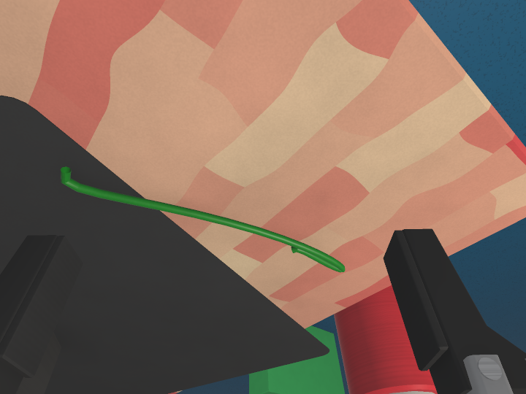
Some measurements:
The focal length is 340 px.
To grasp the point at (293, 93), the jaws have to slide right.
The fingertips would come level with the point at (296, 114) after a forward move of 0.039 meters.
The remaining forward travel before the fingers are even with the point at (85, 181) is 0.037 meters.
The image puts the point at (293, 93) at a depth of 0.115 meters.
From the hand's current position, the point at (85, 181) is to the left.
